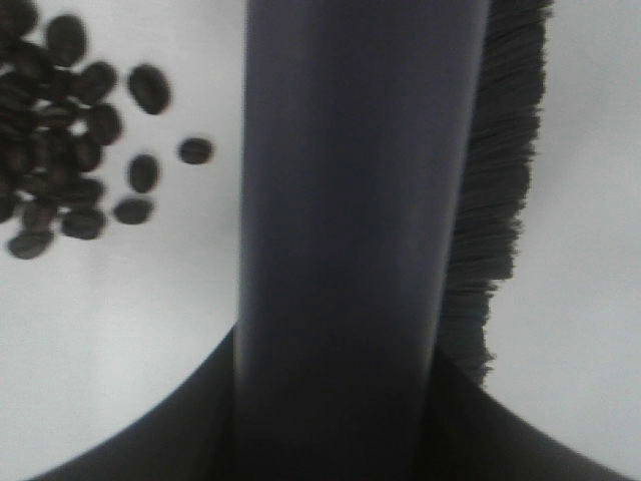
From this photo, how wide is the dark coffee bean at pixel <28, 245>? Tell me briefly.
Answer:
Something like 1.1 centimetres.
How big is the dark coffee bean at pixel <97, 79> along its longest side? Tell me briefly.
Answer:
Around 1.2 centimetres long.
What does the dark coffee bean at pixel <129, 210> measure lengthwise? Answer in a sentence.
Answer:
I make the dark coffee bean at pixel <129, 210> about 1.0 centimetres.
